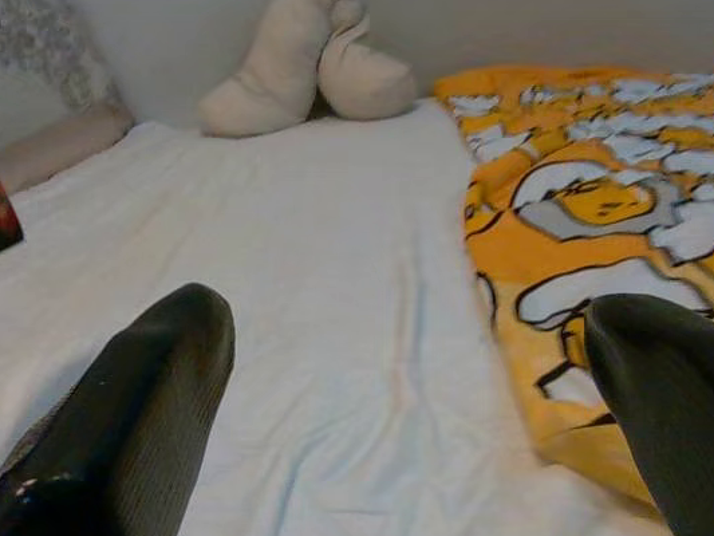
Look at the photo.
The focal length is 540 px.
Question: Estimate the real-world distance between the spot at 177,386 and the spot at 283,261.
Options: 0.162 m | 0.508 m | 0.287 m | 0.901 m
Answer: 0.508 m

Question: What's the range from the camera to the spot at 367,452?
Options: 0.583 m | 1.043 m | 0.326 m | 1.866 m
Answer: 0.326 m

Question: The spot at 367,113: more than 2 m from the lens or not?
Options: Yes | No
Answer: No

Question: Give the 3D distance separating the spot at 367,452 and the spot at 367,113.
Options: 0.853 m | 2.818 m | 1.550 m
Answer: 0.853 m

Question: Give me the depth of the spot at 350,424.
Options: 1.803 m | 0.603 m | 0.349 m | 1.043 m
Answer: 0.349 m

Question: From where this photo was taken, how far away is the spot at 303,91?
Options: 1.107 m | 0.753 m
Answer: 1.107 m

Question: Given the spot at 173,220 and the spot at 283,261, return the one farther from the camera.
Options: the spot at 283,261 | the spot at 173,220
Answer: the spot at 173,220

